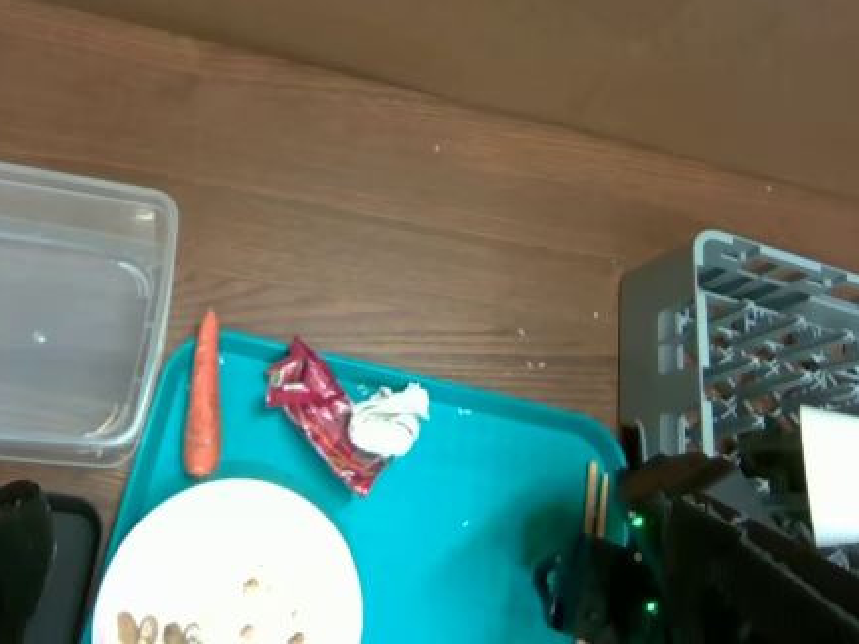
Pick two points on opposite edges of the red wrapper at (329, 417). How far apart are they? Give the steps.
True size ≈ 12.0 cm
Opposite edges: (275, 363), (381, 469)
Apparent size = sqrt((381 - 275)^2 + (469 - 363)^2) = 150 px
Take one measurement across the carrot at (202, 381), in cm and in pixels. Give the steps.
True size ≈ 11.8 cm
Opposite edges: (202, 322), (202, 477)
Apparent size = 477 - 322 = 155 px
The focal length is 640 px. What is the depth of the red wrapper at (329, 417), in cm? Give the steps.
Distance from the camera = focal length * true size / apparent size = 640 * 12.0 / 150 = 51.2 cm
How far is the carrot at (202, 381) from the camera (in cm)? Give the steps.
Distance from the camera = focal length * true size / apparent size = 640 * 11.8 / 155 = 48.7 cm
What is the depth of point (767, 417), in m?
0.619
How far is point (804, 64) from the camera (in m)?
0.606
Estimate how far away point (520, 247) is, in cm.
65.0
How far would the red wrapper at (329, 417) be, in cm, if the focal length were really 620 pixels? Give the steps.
Distance from the camera = focal length * true size / apparent size = 620 * 12.0 / 150 = 49.6 cm
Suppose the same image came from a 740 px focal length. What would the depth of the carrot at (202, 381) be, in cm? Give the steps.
Distance from the camera = focal length * true size / apparent size = 740 * 11.8 / 155 = 56.3 cm
